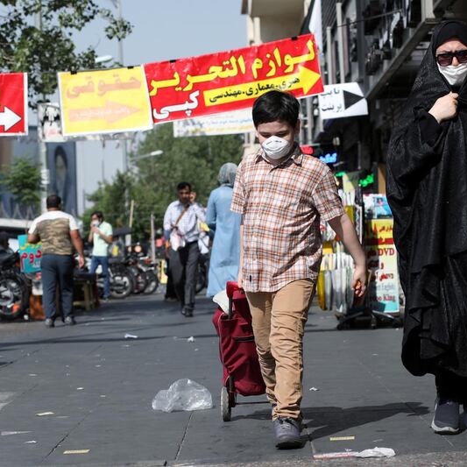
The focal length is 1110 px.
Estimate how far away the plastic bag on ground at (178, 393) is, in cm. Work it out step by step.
Edges: (151, 401), (212, 399)
Real size: about 38.4 cm
Size in the image = sqrt((212 - 151)^2 + (401 - 399)^2) = 61 px
Depth = focal length * real size / size in the image = 1110 * 38.4 / 61 = 698.8 cm
